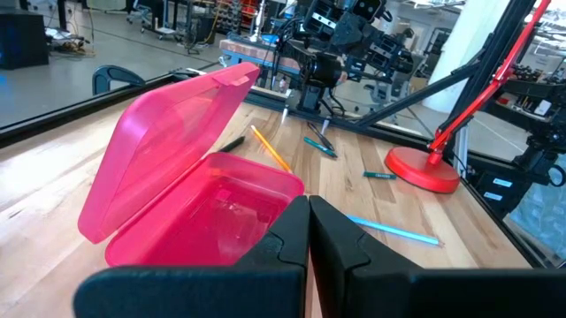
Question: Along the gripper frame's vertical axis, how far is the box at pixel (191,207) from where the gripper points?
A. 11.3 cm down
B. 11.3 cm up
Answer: A

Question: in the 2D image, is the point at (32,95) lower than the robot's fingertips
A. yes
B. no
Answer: B

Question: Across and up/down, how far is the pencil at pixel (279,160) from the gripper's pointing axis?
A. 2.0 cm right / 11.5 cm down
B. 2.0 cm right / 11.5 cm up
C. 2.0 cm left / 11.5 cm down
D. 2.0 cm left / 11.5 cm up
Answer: C

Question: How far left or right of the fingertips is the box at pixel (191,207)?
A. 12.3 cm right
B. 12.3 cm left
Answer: B

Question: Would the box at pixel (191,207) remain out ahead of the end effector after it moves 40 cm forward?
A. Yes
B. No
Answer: B

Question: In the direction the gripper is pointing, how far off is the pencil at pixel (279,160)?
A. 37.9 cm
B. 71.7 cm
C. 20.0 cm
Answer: A

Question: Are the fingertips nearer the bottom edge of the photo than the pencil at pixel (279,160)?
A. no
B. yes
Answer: B

